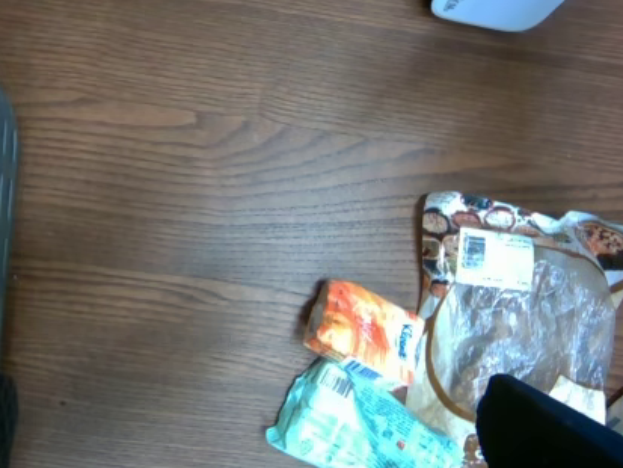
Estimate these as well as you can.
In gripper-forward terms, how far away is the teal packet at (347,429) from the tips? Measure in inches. 6.6
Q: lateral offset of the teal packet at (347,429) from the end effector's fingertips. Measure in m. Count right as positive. 0.072
